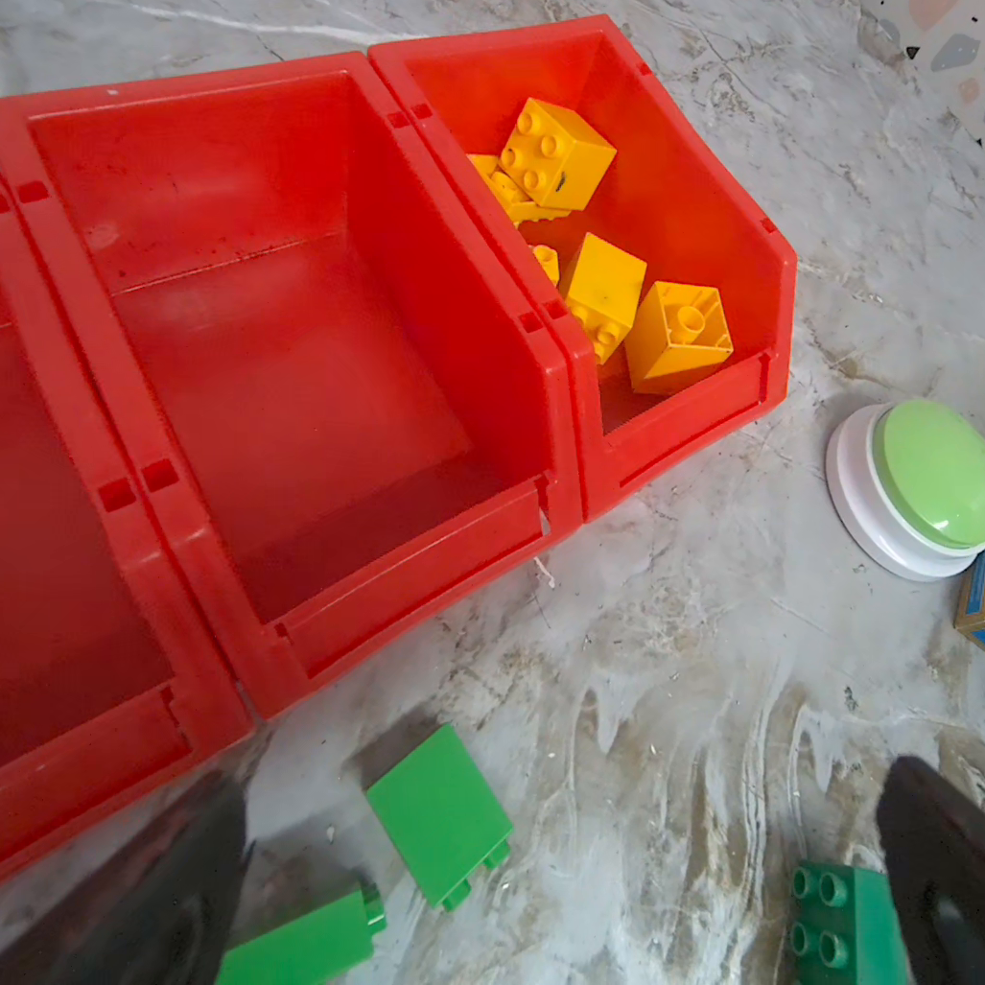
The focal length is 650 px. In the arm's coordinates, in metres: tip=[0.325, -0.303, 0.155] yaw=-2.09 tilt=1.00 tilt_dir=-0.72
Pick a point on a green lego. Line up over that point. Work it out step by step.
Green lego: pixel (433, 803)
Where the gripper would land: (431, 820)
Offset right in the image ≈ 0.000 m
Offset up in the image ≈ 0.004 m
Image right, in the arm's axes = (cos(yaw), sin(yaw)) = (cos(-2.09), sin(-2.09)) = (-0.496, -0.868)
Image up, in the arm's axes = (-sin(yaw), cos(yaw)) = (0.868, -0.496)
Move = offset right × image right + offset up × image up = 0.000 × (-0.496, -0.868) + 0.004 × (0.868, -0.496) = (0.003, -0.002) m
Target = tip + move = (0.325, -0.303) + (0.003, -0.002) = (0.328, -0.305) m
Distance to move = √(0.003² + (-0.002)²) = 0.004 m
Lined up before moving (within 0.02 m)? 0.004 < 0.02, so yes
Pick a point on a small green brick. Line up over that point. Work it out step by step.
Small green brick: pixel (843, 934)
Where the gripper would land: (431, 820)
Offset right in the image ≈ 0.136 m
Offset up in the image ≈ -0.033 m
Image right, in the arm's axes = (cos(yaw), sin(yaw)) = (cos(-2.09), sin(-2.09)) = (-0.496, -0.868)
Image up, in the arm's axes = (-sin(yaw), cos(yaw)) = (0.868, -0.496)
Move = offset right × image right + offset up × image up = 0.136 × (-0.496, -0.868) + (-0.033) × (0.868, -0.496) = (-0.096, -0.102) m
Target = tip + move = (0.325, -0.303) + (-0.096, -0.102) = (0.229, -0.405) m
Distance to move = √((-0.096)² + (-0.102)²) = 0.140 m
Lined up before moving (within 0.02 m)? 0.140 ≥ 0.02, so no
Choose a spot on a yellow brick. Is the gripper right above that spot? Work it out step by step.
Yellow brick: pixel (677, 343)
Where the gripper would land: (431, 820)
Offset right in the image ≈ 0.085 m
Offset up in the image ≈ 0.164 m
Image right, in the arm's axes = (cos(yaw), sin(yaw)) = (cos(-2.09), sin(-2.09)) = (-0.496, -0.868)
Image up, in the arm's axes = (-sin(yaw), cos(yaw)) = (0.868, -0.496)
Move = offset right × image right + offset up × image up = 0.085 × (-0.496, -0.868) + 0.164 × (0.868, -0.496) = (0.100, -0.155) m
Target = tip + move = (0.325, -0.303) + (0.100, -0.155) = (0.425, -0.458) m
Distance to move = √(0.100² + (-0.155)²) = 0.184 m
Lined up (within 0.02 m)? 0.184 ≥ 0.02, so no
